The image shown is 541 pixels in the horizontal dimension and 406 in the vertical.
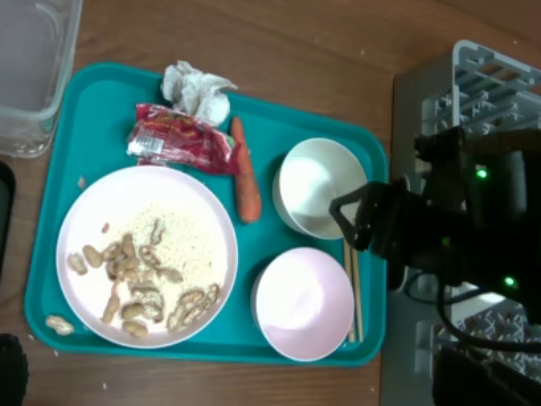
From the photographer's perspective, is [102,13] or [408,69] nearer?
[102,13]

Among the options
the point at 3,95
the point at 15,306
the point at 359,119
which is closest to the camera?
the point at 15,306

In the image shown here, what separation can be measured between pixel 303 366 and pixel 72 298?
0.273 m

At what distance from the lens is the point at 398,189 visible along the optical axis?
1.307 feet

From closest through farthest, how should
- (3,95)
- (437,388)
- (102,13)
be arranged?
1. (437,388)
2. (3,95)
3. (102,13)

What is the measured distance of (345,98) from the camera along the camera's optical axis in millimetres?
609

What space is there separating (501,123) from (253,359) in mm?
524

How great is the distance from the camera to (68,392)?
0.396 meters

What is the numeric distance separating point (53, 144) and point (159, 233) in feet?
0.473

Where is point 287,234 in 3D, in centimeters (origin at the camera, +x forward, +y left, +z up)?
(52.7, -1.9, -3.9)

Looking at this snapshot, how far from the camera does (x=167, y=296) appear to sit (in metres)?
0.442

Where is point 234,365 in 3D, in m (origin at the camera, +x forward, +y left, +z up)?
(0.472, 0.040, -0.180)

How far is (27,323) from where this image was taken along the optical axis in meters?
0.390

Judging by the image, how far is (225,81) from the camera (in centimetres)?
46.1

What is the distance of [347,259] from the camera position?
0.553 meters

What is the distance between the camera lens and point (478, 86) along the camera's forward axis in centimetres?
65.1

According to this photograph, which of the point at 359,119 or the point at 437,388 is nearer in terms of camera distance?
the point at 437,388

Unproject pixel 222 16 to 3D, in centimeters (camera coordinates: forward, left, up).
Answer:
(54.9, 6.2, 24.0)

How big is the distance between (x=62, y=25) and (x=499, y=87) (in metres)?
0.595

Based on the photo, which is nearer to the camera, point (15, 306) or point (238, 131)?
point (15, 306)

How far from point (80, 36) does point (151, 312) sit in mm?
316

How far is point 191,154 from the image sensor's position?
482mm

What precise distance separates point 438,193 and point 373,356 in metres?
0.253
